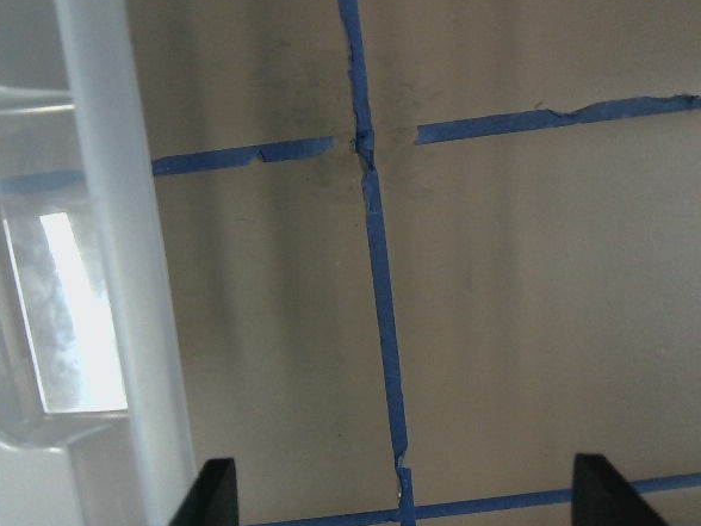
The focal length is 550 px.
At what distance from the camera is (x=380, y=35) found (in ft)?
0.957

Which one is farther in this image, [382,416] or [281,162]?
[382,416]

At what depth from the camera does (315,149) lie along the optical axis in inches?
12.07

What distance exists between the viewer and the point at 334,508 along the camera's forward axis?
36.2cm

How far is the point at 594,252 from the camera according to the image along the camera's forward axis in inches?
12.53

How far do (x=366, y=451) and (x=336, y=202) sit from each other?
0.161m

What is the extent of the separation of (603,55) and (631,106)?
0.105 feet

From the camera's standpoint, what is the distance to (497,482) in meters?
0.356

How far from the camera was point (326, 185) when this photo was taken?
0.311 m

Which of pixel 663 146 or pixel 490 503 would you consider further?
pixel 490 503

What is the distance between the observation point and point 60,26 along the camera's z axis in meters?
0.292

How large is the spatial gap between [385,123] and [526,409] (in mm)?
196

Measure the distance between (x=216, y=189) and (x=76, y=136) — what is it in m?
0.080

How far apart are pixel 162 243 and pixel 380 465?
0.194 m

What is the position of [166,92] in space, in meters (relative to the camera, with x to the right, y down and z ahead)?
(-0.099, -0.092, 0.301)

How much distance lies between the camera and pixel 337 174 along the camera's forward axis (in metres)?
0.310

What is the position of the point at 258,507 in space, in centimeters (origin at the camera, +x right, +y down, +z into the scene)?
(-6.1, 16.1, 36.3)

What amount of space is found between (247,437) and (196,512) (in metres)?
0.242

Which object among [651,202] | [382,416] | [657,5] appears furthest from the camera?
[382,416]

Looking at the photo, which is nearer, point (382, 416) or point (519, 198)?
point (519, 198)

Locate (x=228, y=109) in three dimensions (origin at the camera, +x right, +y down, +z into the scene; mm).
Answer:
(-66, -84, 302)

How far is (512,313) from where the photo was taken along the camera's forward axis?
328mm

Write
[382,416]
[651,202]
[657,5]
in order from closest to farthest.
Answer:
[657,5] → [651,202] → [382,416]
